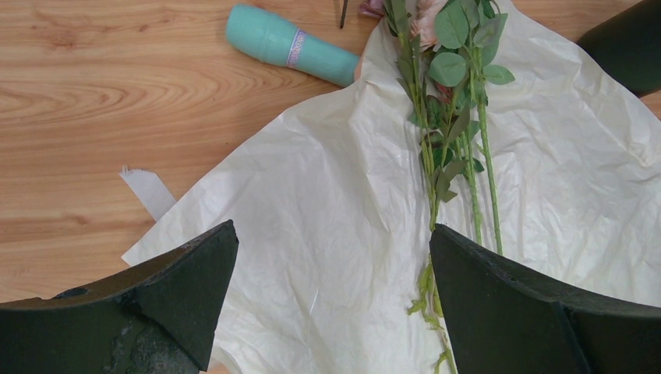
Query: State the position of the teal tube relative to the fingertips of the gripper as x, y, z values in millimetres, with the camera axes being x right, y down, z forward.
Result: (-67, -160, 154)
